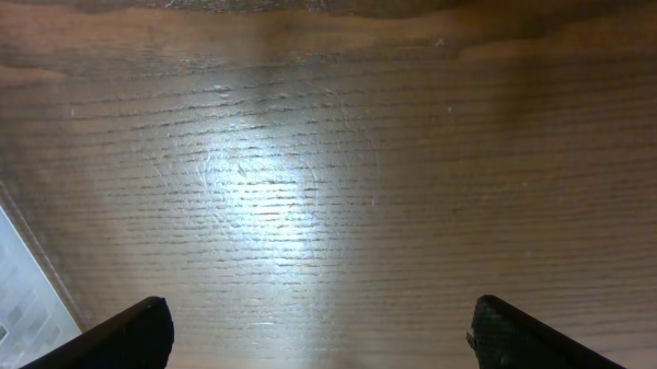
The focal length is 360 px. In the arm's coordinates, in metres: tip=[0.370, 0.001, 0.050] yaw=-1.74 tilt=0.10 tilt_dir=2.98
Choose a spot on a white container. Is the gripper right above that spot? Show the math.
White container: pixel (0, 296)
Spot straight below the gripper: (316, 202)
Offset right in the image ≈ -0.135 m
Offset up in the image ≈ -0.036 m
Image right, in the arm's axes = (cos(yaw), sin(yaw)) = (cos(-1.74), sin(-1.74)) = (-0.168, -0.986)
Image up, in the arm's axes = (-sin(yaw), cos(yaw)) = (0.986, -0.168)
Move = offset right * image right + offset up * image up = -0.135 * (-0.168, -0.986) + (-0.036) * (0.986, -0.168) = (-0.013, 0.139) m
Target = tip + move = (0.370, 0.001) + (-0.013, 0.139) = (0.357, 0.140) m
Distance to move = sqrt((-0.013)^2 + 0.139^2) = 0.140 m
Lined up (within 0.02 m)? 0.140 >= 0.02, so no
